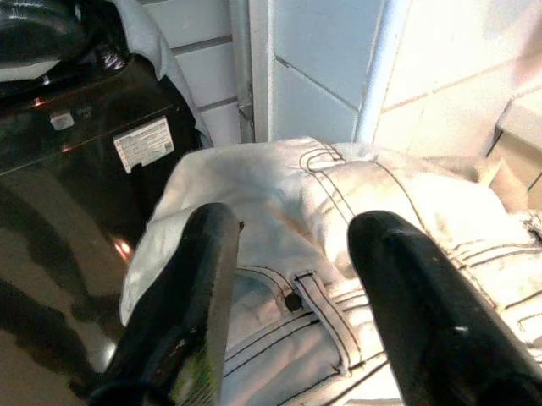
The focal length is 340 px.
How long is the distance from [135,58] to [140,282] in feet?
0.677

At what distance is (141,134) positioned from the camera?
35.5 cm

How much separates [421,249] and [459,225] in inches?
4.36

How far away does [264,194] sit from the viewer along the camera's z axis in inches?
9.07

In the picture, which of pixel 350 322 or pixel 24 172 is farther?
pixel 24 172

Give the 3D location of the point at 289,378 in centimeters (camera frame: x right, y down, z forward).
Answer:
(0.8, 7.0, 13.2)

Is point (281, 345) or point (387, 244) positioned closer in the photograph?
point (387, 244)

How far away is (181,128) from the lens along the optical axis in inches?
15.09

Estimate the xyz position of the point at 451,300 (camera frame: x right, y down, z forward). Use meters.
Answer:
(0.033, 0.019, 0.062)

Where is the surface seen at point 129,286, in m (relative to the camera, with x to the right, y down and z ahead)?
(-0.110, 0.069, 0.269)

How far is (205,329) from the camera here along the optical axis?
61mm

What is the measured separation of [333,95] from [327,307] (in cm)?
17.0

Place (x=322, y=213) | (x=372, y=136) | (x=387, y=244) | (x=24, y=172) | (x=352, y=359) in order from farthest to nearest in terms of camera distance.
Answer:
(x=24, y=172) → (x=372, y=136) → (x=322, y=213) → (x=352, y=359) → (x=387, y=244)

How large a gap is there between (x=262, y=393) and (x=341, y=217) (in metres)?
0.089

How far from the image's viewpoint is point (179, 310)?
0.199 ft

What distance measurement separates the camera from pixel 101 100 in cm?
31.7

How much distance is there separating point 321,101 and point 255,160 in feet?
0.250

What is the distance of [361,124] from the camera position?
24.3cm

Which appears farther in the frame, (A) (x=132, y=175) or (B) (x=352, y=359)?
(A) (x=132, y=175)

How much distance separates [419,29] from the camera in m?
0.197

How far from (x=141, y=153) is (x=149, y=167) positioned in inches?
0.83

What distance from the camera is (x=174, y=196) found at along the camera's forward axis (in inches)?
11.24

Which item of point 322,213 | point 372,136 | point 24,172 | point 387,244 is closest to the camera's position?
point 387,244
